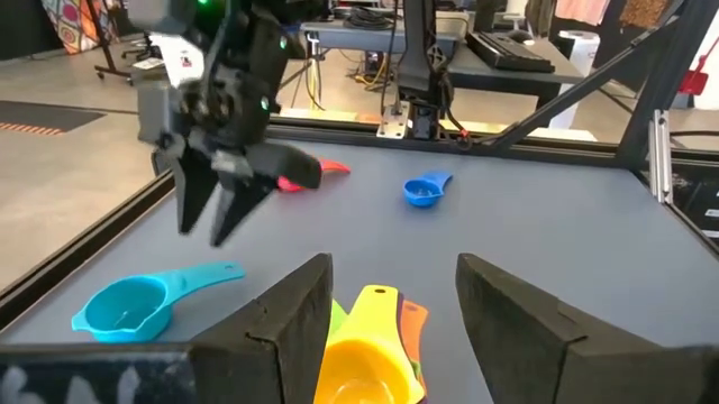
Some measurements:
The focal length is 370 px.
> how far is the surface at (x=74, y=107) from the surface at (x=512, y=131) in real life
3.85 m
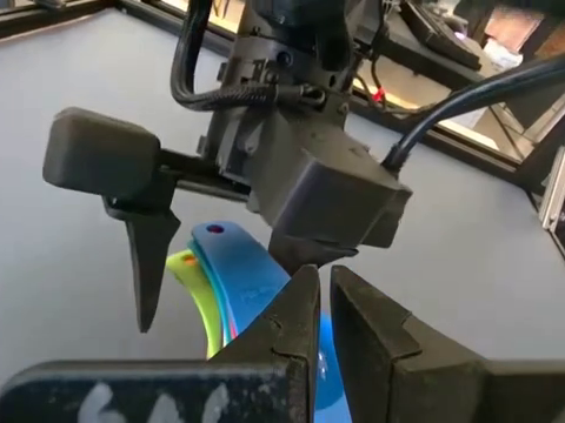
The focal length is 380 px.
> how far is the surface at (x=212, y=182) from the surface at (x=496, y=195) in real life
0.51 m
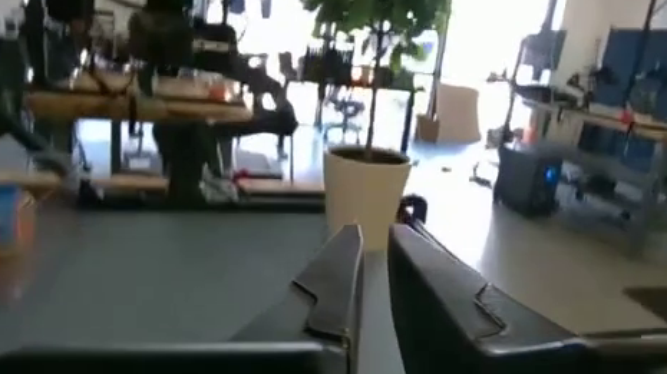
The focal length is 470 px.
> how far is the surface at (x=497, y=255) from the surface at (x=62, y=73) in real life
2.42 m
